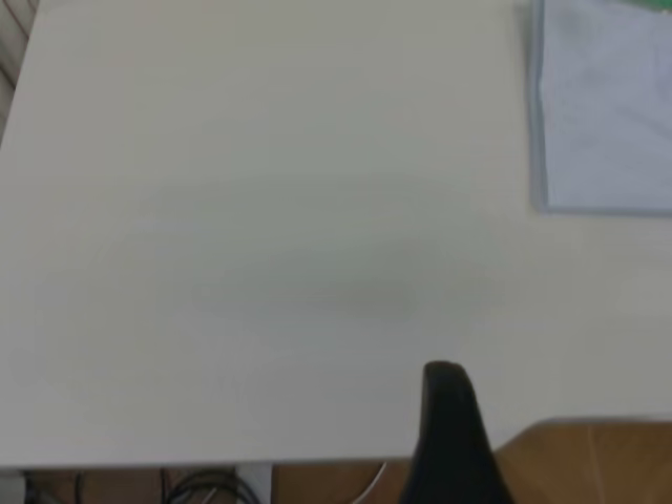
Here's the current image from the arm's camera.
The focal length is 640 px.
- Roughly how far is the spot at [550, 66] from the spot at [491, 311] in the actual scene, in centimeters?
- Estimated: 25.1 cm.
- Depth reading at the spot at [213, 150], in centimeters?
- That's 54.7 cm.
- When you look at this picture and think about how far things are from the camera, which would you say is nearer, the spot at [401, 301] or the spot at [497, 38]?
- The spot at [401, 301] is closer.
